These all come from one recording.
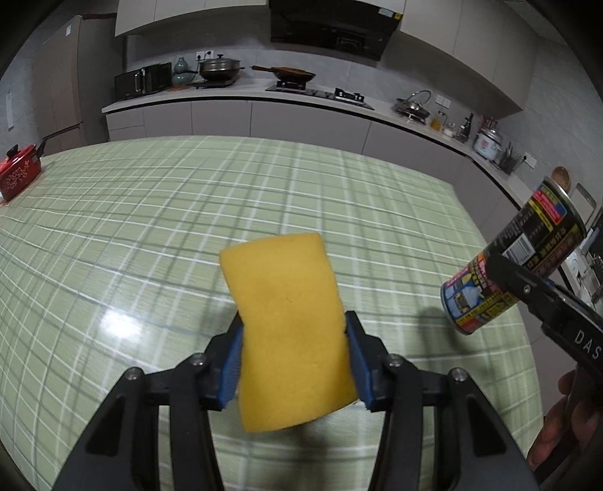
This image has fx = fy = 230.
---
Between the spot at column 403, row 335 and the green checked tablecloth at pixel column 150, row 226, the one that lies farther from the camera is the green checked tablecloth at pixel column 150, row 226.
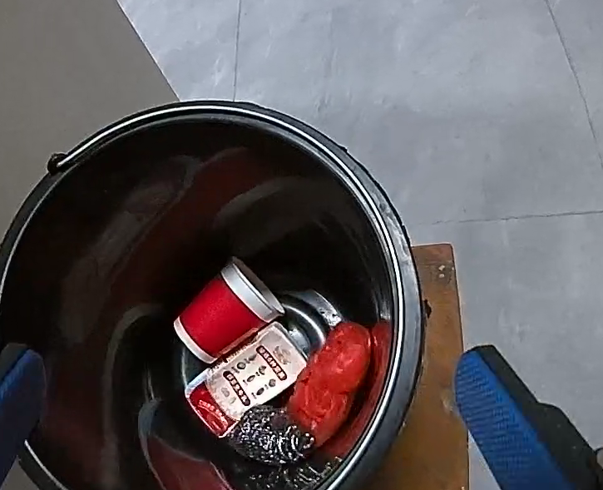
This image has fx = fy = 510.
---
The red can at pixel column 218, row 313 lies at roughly 43.8 cm from the camera.
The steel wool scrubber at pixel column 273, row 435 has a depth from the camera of 40.1 cm.
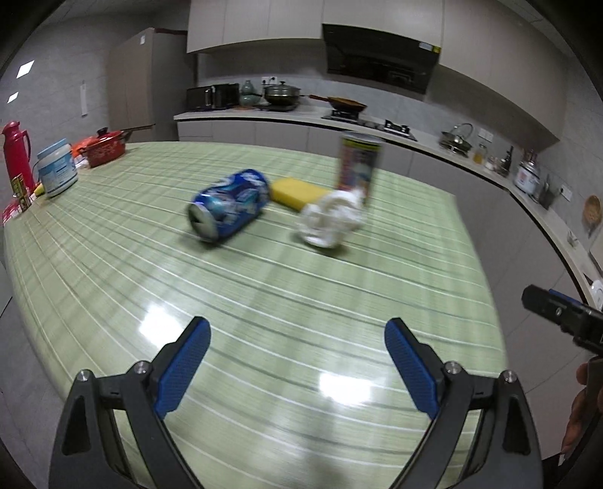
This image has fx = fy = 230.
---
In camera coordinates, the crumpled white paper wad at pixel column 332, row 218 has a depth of 26.0 cm.
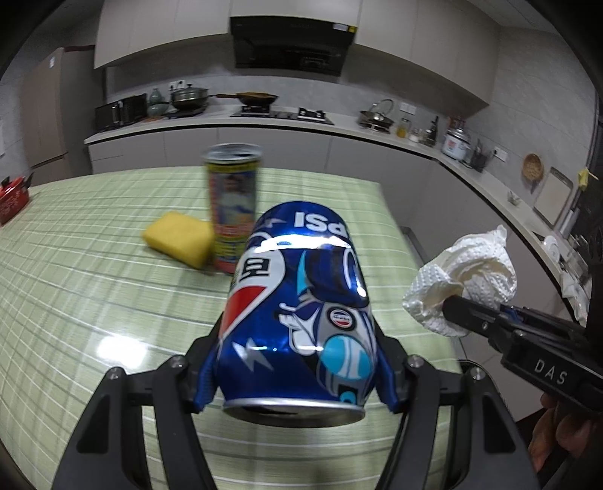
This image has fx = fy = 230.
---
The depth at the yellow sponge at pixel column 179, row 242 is 23.6 cm.
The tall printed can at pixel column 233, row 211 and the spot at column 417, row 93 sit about 228.6 cm from each other.
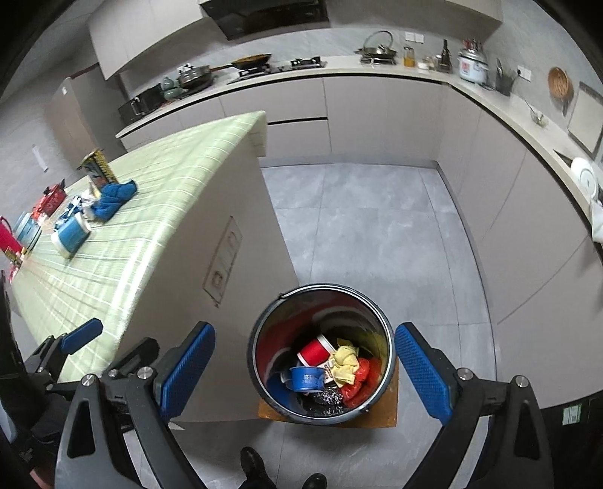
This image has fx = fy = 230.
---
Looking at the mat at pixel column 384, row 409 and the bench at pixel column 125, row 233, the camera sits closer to the bench.
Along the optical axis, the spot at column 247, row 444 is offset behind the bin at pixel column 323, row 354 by 23.8 cm.
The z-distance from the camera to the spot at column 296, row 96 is 131.1 cm.
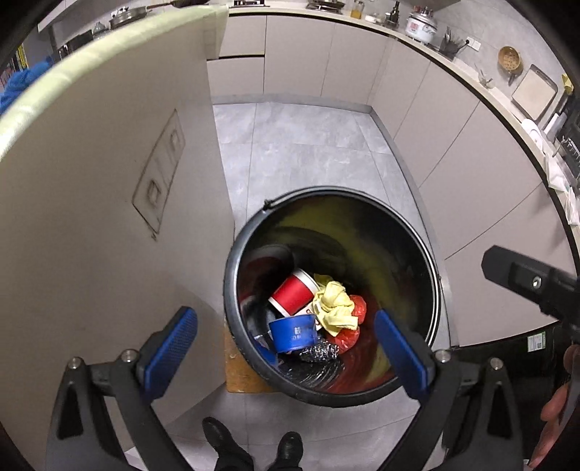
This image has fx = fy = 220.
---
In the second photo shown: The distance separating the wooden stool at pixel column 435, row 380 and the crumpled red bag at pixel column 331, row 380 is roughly 11.8 cm.
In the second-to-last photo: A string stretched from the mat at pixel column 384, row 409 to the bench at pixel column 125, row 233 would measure 65.8 cm.
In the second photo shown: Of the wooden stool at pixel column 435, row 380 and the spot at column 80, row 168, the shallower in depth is the spot at column 80, row 168.
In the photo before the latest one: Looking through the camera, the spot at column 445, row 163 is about 135.4 cm away.
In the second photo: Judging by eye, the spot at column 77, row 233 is 31.7 cm from the camera.
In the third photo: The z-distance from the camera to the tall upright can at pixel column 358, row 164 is 25.3 cm.
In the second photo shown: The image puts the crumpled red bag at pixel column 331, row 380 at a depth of 38.8 cm.
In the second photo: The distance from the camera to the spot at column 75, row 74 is 54.3 cm.
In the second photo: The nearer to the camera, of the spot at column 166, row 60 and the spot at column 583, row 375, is the spot at column 583, row 375.
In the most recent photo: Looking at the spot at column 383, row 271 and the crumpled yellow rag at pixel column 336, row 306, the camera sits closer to the spot at column 383, row 271.
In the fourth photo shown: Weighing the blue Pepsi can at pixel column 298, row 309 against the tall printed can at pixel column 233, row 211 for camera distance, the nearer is the blue Pepsi can.
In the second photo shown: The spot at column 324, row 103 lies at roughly 105.3 cm from the camera.
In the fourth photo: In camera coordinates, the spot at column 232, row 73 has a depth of 143.6 cm.
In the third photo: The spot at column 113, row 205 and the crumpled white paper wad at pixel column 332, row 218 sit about 39.6 cm from each other.
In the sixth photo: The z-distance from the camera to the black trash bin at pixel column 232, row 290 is 21.0 cm.
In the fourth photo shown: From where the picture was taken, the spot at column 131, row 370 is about 14.4 cm away.
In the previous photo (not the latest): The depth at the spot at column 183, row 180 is 33.4 cm.
